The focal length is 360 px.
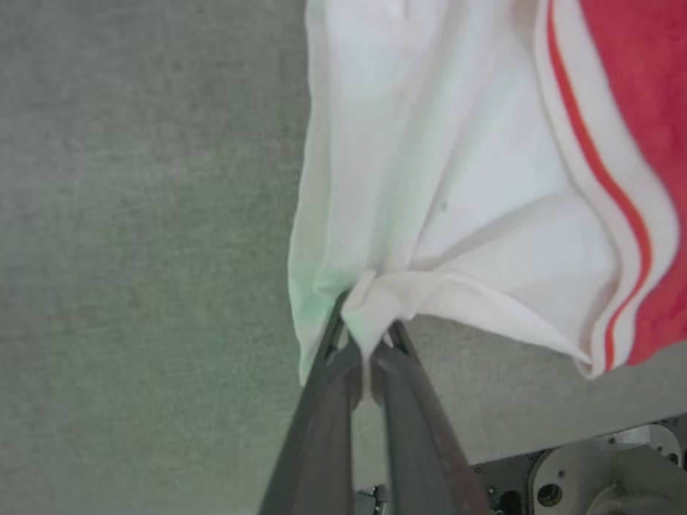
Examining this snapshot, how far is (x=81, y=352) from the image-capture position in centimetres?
11.8

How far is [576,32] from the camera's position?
9.3 cm

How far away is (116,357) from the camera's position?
4.71 inches

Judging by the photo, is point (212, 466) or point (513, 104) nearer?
point (513, 104)

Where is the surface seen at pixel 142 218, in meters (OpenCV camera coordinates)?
(-0.059, -0.012, 0.109)

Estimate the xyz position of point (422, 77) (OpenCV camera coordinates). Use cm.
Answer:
(2.1, -4.9, 9.6)

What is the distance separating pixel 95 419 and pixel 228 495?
0.182 ft

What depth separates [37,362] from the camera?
4.66 inches

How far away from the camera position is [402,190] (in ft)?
0.343

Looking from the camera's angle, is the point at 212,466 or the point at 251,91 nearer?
the point at 251,91

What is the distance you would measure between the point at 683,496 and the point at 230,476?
44.6 cm

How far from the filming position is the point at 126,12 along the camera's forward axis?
93 millimetres

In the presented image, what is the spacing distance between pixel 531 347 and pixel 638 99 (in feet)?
0.304

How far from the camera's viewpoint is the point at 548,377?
142 millimetres

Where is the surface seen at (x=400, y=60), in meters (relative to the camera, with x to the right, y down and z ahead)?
(0.015, -0.052, 0.092)

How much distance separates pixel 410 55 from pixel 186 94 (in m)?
0.062

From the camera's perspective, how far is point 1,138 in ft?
0.326

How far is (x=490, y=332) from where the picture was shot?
0.132 meters

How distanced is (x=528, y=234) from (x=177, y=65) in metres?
0.115

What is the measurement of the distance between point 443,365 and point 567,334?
0.047 metres

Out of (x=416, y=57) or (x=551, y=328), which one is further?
(x=551, y=328)
